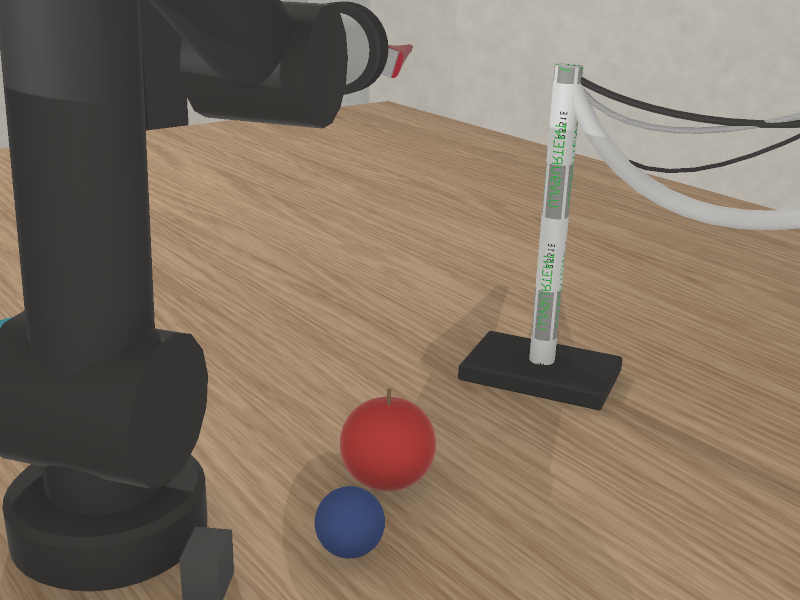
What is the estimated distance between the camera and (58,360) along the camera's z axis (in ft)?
1.594

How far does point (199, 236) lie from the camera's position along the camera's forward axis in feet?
3.446

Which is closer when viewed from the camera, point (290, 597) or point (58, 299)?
point (58, 299)

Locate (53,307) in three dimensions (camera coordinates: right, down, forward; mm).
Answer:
(-171, 4, 477)

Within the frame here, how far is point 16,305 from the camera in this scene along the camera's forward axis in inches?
34.00

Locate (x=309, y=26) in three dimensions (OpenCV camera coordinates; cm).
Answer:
(-5.9, -18.0, 63.4)

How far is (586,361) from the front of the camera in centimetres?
75.4

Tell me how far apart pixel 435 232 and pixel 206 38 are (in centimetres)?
53.1

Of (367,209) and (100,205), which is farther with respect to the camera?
(367,209)

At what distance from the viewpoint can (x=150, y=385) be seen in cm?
49.0

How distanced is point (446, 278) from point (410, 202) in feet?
0.845

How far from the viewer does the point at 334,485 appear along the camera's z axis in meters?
0.613

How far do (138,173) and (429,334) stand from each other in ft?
1.297

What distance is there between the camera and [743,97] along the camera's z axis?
300.8cm

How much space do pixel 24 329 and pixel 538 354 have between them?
38.6cm

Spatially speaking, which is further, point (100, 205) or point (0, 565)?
point (0, 565)

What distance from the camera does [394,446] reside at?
578 millimetres
